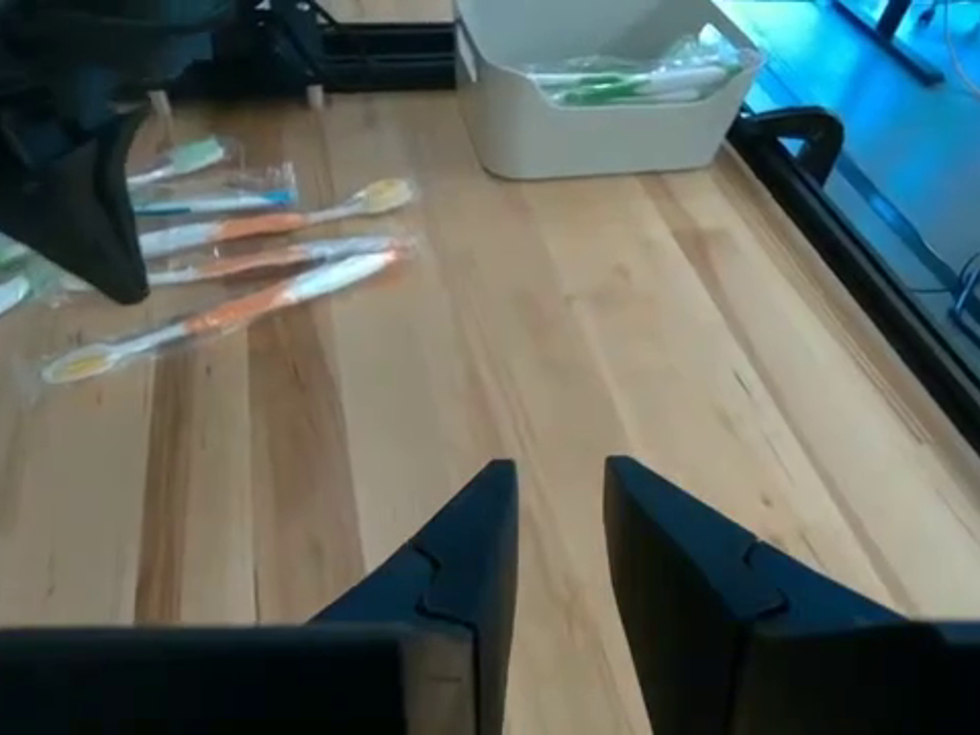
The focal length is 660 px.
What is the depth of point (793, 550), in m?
0.30
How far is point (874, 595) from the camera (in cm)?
29.0
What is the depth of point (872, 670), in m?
0.04
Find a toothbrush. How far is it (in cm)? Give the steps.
Location: (101, 356)
Opposite edges: (43, 376), (403, 255)
Size in pixels = sqrt((403 - 43)**2 + (376 - 255)**2) = 380 px
True size ~ 19.3 cm
Depth = focal length * true size / size in pixels = 660 * 19.3 / 380 = 33.5 cm
